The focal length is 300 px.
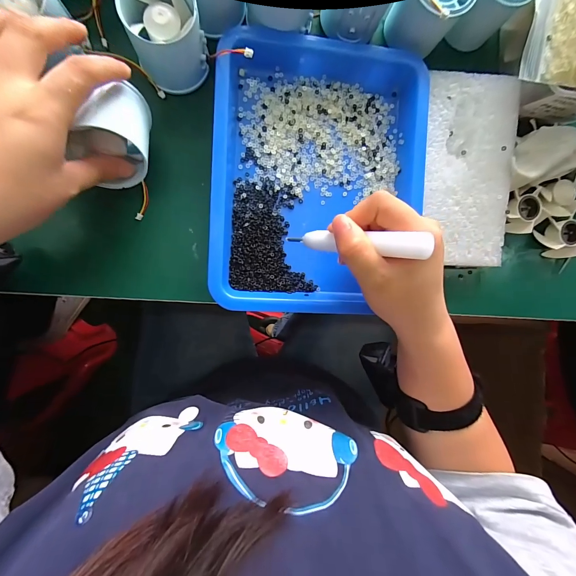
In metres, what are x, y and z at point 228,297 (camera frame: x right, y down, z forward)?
(-0.047, 0.007, 0.235)

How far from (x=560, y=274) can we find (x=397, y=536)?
29.6 cm

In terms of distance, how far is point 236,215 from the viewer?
0.828ft

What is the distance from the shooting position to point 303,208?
0.859 ft

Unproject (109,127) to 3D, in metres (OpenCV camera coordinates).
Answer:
(-0.112, -0.101, 0.186)

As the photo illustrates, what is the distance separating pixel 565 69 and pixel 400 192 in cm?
13.6

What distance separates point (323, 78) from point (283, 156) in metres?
0.078

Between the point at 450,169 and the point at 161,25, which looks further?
the point at 450,169

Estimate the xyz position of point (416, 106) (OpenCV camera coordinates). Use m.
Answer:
(0.108, -0.152, 0.251)

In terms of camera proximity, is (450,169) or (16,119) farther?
(450,169)

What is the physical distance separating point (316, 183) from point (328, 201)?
0.062ft

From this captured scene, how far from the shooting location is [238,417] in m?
0.216

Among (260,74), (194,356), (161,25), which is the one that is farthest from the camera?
(194,356)

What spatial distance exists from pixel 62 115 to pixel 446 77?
286 millimetres

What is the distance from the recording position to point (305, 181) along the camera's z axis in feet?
0.856

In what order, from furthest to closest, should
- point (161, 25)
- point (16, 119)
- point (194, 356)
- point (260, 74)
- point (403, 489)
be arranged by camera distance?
point (194, 356) → point (260, 74) → point (161, 25) → point (403, 489) → point (16, 119)

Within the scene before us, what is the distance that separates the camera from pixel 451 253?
0.266 meters

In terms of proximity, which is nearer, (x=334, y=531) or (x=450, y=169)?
(x=334, y=531)

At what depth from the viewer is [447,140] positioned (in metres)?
0.259

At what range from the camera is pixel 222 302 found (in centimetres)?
23.4

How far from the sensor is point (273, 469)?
185 mm

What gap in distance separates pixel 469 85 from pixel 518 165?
0.080 metres

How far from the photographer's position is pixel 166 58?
0.220 m
